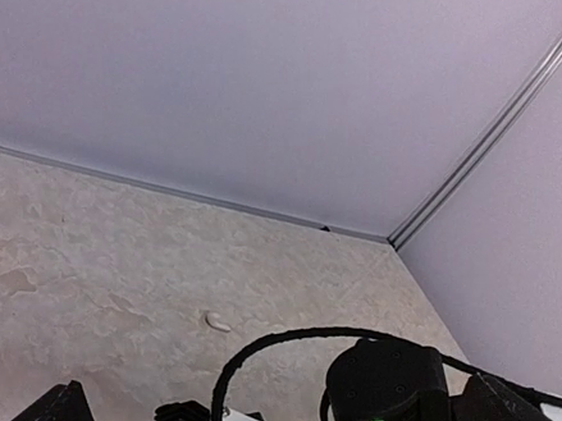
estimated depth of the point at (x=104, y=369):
0.371 metres.
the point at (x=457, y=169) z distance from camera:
0.963 metres.
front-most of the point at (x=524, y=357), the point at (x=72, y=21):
The point at (x=72, y=21).
